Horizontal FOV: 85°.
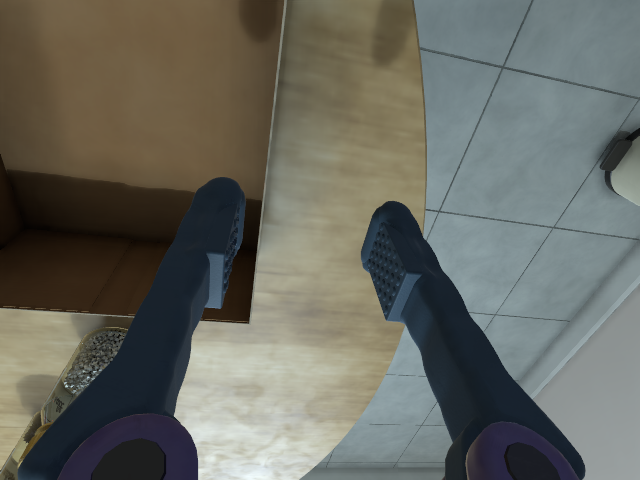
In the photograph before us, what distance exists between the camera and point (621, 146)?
101.9 centimetres

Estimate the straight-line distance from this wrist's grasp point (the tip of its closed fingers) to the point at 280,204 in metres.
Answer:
0.104

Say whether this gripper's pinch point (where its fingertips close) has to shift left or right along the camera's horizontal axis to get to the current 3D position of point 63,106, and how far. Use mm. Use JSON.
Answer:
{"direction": "left", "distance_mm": 134}

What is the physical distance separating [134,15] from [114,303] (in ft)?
0.484

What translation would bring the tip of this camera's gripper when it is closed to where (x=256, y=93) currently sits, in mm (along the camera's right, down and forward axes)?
(-30, -75, 59)

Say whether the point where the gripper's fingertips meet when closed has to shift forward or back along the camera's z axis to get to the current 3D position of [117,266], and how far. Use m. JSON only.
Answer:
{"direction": "forward", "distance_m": 0.082}

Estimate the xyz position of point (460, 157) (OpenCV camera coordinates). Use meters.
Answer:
(0.417, -0.245, 1.044)

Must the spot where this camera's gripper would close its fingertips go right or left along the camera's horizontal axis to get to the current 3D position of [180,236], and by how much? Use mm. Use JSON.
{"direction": "left", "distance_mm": 35}

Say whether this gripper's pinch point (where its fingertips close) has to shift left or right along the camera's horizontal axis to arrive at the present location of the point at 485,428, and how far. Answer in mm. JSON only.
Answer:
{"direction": "right", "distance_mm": 36}

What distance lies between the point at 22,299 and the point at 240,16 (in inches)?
7.22

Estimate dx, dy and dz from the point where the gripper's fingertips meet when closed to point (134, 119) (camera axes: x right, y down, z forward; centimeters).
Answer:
(-9.9, -6.2, 6.1)

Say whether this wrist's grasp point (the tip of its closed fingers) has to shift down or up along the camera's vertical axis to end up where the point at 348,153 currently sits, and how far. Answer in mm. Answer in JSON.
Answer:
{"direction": "up", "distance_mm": 48}

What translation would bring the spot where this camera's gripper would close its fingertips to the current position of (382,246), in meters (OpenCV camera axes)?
(0.027, 0.008, -0.012)

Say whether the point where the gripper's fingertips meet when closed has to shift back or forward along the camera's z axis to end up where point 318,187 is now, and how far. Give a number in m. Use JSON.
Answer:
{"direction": "forward", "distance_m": 0.096}

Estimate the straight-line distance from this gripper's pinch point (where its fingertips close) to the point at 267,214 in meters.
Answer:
0.109

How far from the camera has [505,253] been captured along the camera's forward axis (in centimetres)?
127.4

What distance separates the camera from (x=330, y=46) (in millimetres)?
185

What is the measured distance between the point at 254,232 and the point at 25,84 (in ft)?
0.478

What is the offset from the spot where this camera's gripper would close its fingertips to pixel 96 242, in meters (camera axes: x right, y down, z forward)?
(-0.141, 0.007, 0.095)

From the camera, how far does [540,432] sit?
0.070m
